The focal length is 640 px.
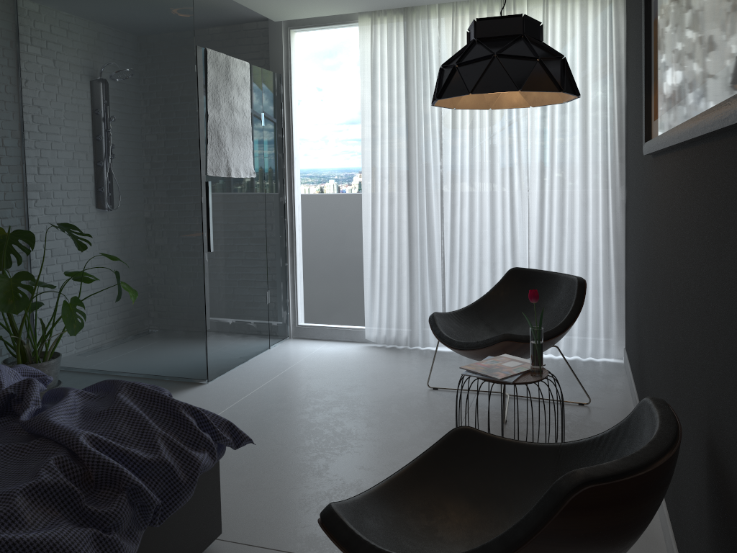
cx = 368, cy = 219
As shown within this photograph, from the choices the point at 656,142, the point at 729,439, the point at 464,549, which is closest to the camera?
the point at 729,439

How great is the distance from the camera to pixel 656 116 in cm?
246

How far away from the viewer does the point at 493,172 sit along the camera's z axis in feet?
14.6

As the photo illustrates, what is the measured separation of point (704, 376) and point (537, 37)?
1.55 m

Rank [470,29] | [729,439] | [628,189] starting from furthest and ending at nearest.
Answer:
1. [628,189]
2. [470,29]
3. [729,439]

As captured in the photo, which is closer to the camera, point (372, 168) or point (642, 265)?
point (642, 265)

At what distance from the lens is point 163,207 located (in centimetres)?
403

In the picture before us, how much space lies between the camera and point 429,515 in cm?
179

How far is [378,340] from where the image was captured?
4.81 meters

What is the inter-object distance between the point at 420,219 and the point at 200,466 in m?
3.06

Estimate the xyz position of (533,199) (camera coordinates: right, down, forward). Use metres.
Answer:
(1.15, -0.14, 4.41)

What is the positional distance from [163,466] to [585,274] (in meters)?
3.29

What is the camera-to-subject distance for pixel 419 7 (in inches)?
181

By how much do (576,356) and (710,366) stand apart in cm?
311

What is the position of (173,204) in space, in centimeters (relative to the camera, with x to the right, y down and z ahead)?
(-123, -9, 400)

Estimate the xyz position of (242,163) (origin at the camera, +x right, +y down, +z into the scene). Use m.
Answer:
(-0.87, -0.39, 4.39)

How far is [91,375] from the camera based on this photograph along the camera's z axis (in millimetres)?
4227

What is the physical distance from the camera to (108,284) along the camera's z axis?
4203 mm

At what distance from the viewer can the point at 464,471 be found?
6.34 ft

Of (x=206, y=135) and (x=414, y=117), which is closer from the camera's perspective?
(x=206, y=135)

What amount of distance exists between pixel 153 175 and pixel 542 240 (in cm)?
261

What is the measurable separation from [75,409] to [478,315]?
2579 millimetres

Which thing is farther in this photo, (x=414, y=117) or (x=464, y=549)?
(x=414, y=117)
